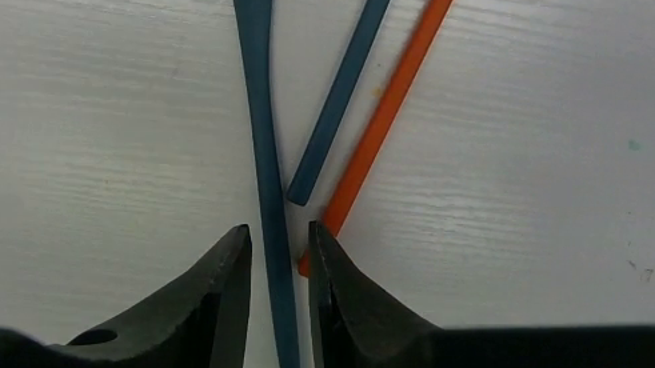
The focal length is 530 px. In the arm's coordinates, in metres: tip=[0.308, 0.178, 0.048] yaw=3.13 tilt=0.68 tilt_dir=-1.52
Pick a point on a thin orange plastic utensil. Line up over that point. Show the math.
Thin orange plastic utensil: pixel (379, 124)
Going straight down, the gripper lands at: (284, 214)
Offset right in the picture ≈ 0.029 m
Offset up in the picture ≈ 0.028 m
Picture right, in the arm's axes = (cos(yaw), sin(yaw)) = (cos(3.13), sin(3.13)) = (-1.000, 0.012)
Picture up, in the arm's axes = (-sin(yaw), cos(yaw)) = (-0.012, -1.000)
Move = offset right · picture right + offset up · picture up = 0.029 · (-1.000, 0.012) + 0.028 · (-0.012, -1.000) = (-0.029, -0.028) m
New position = tip + move = (0.308, 0.178) + (-0.029, -0.028) = (0.279, 0.150) m
Length of the move = √((-0.029)² + (-0.028)²) = 0.040 m
Lined up already (within 0.02 m)? 0.040 ≥ 0.02, so no
